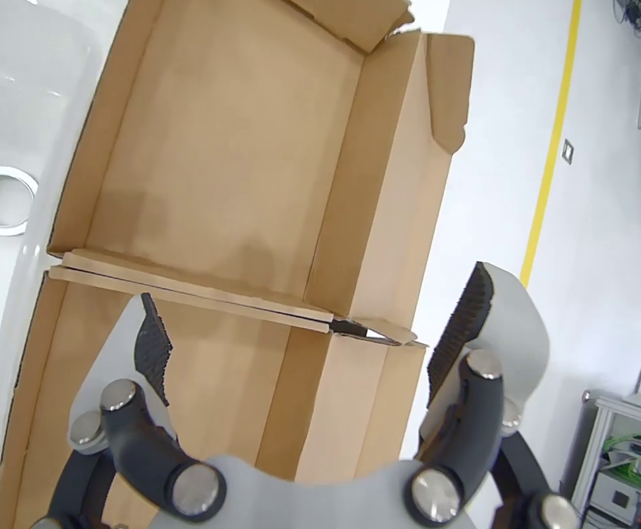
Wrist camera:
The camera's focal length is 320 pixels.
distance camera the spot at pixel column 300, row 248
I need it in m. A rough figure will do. 0.3
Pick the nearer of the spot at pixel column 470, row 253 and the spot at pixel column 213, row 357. spot at pixel column 213, row 357
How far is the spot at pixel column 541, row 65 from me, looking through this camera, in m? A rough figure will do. 1.7
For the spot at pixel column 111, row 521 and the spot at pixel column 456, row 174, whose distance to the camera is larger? spot at pixel column 456, row 174
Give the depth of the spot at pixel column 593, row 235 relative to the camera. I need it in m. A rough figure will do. 2.1
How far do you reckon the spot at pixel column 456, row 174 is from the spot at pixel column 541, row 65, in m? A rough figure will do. 1.0
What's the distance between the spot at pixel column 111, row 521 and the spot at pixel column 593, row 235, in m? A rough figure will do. 2.8
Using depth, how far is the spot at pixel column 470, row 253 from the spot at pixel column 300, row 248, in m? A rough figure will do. 1.4
